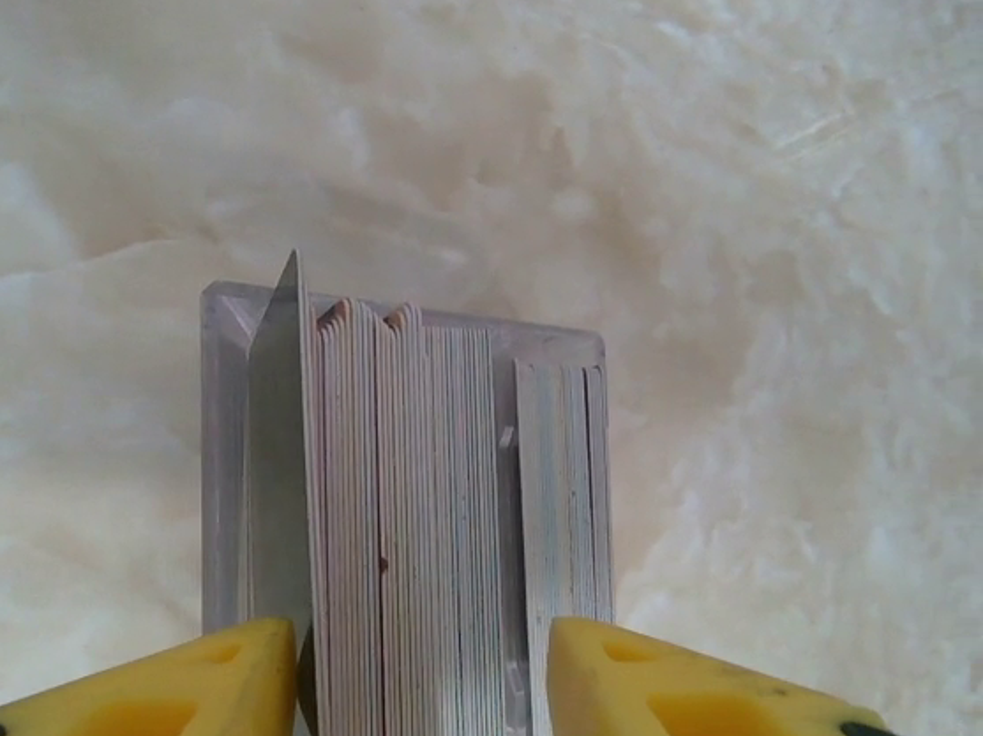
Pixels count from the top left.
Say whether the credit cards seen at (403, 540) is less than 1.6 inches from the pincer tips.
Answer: Yep
